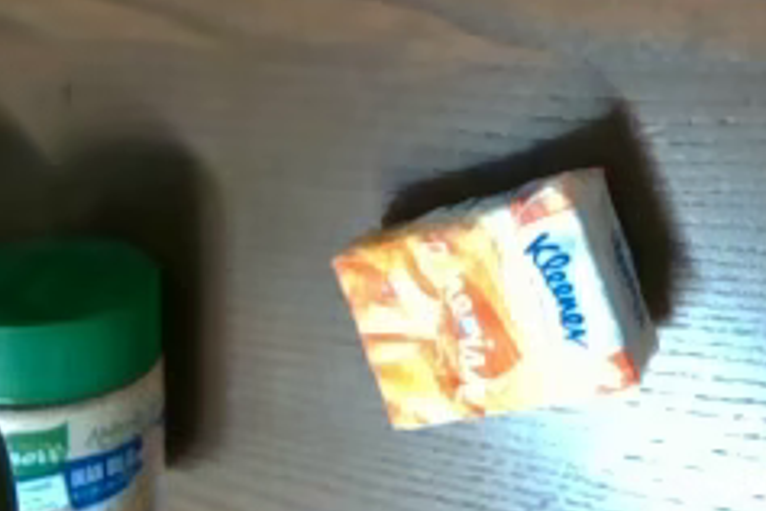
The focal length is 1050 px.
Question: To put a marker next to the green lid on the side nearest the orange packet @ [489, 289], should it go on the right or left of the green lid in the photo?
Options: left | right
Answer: right

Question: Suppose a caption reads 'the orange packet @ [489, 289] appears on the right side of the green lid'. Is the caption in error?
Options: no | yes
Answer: no

